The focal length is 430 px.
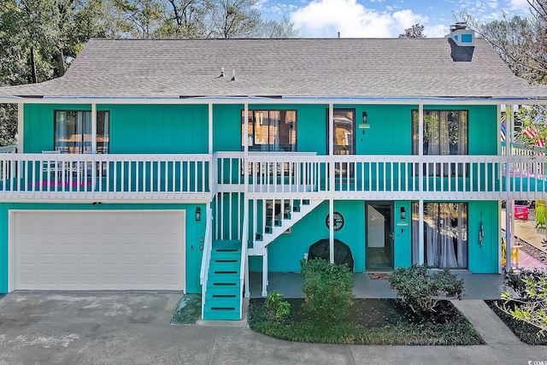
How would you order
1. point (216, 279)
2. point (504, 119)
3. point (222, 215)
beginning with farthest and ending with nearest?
point (504, 119), point (222, 215), point (216, 279)

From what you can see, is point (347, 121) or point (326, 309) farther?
point (347, 121)

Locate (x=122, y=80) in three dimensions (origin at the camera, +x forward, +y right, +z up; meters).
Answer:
(11.46, -4.04, 2.73)

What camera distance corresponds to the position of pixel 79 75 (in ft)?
39.7

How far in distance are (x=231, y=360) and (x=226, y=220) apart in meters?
4.72

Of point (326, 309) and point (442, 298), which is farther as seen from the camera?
point (442, 298)

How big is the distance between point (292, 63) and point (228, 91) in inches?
136

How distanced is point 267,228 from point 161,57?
6591 millimetres

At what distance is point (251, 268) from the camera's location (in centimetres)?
1129

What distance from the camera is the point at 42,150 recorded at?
11.1m

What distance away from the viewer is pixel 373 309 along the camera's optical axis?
8703 mm

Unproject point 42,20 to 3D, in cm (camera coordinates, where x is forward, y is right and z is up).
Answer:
(1905, -1030, 719)

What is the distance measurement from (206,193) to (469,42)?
9947mm

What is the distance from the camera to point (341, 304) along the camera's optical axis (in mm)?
7496

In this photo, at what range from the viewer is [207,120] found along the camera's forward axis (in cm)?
1116

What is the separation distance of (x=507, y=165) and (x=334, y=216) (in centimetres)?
425

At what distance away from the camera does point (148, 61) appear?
13.1 meters

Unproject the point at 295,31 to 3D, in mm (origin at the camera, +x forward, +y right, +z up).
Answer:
(30438, 1551, 10765)

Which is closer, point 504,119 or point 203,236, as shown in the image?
point 203,236

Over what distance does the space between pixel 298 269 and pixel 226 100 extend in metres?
4.83

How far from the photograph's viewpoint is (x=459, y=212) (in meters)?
11.4

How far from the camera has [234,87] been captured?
1078cm

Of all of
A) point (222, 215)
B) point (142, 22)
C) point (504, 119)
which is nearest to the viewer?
point (222, 215)
